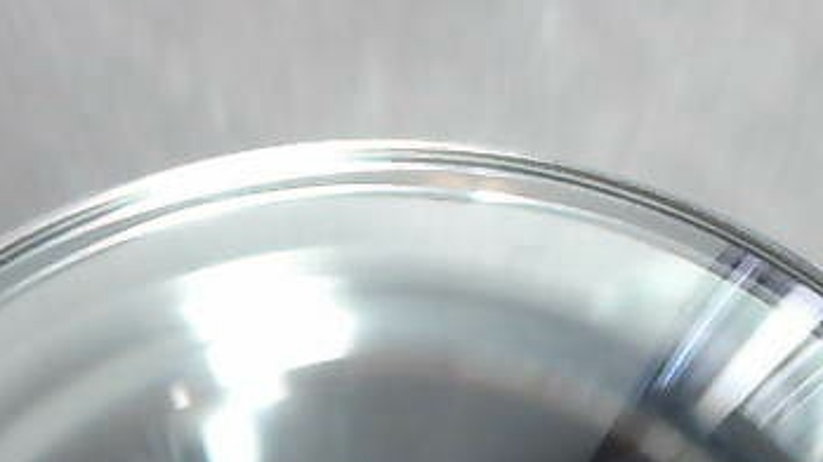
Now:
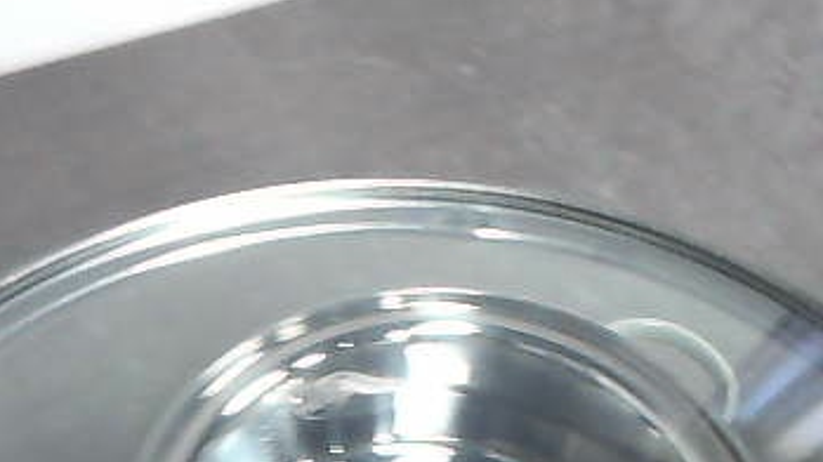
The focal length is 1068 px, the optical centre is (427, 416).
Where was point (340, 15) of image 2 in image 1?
out of view
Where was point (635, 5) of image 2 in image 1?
out of view
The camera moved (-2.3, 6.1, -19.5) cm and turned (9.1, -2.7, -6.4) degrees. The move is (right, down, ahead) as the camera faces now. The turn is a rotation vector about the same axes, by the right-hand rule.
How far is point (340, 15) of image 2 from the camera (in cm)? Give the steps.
Match in image 1: out of view, so can't triangulate
Depth by eye ≈ 81.9 cm
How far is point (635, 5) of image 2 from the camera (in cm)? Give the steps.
Match in image 1: out of view, so can't triangulate
Depth by eye ≈ 85.7 cm
